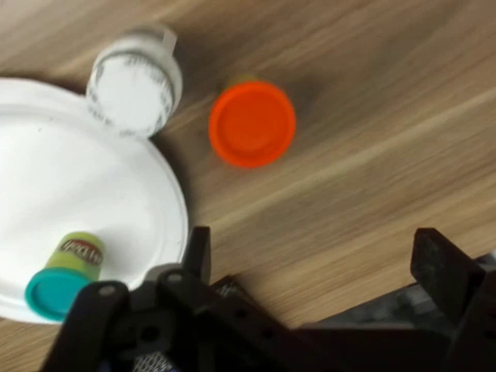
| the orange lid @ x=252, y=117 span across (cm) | 5.0 |
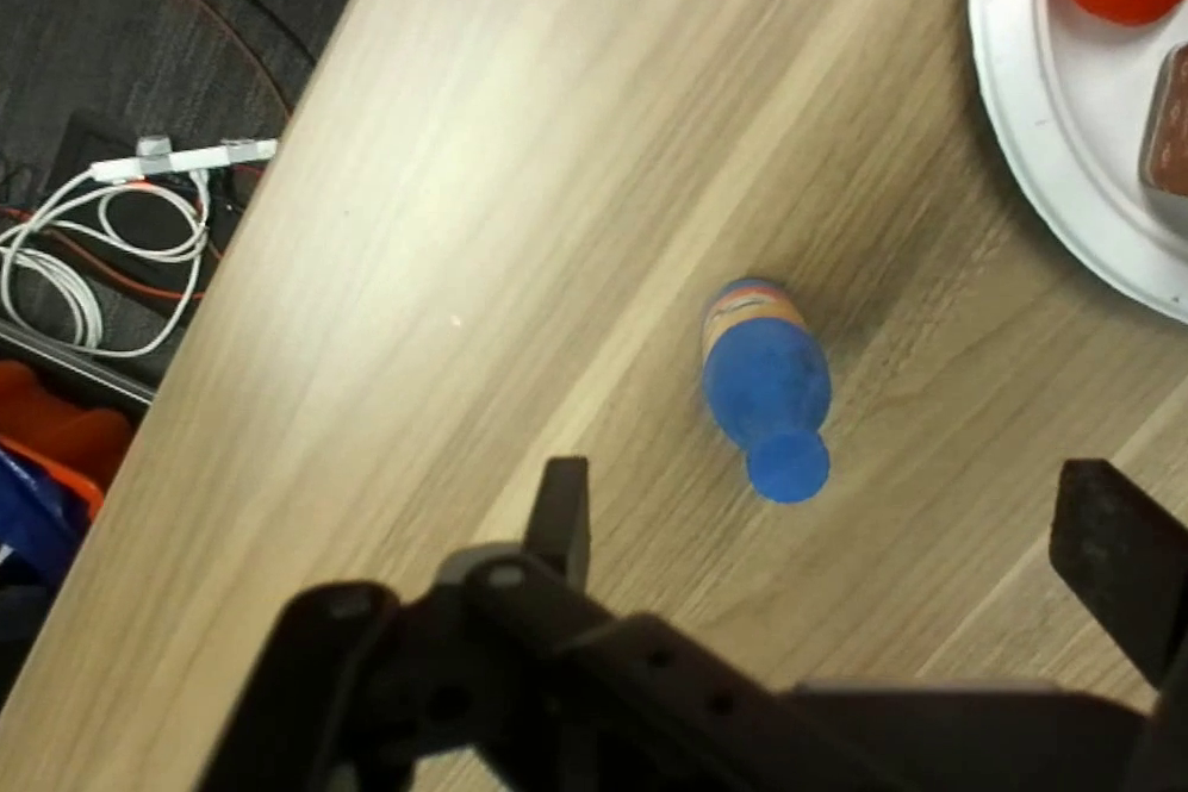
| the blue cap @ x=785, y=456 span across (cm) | 1.6 |
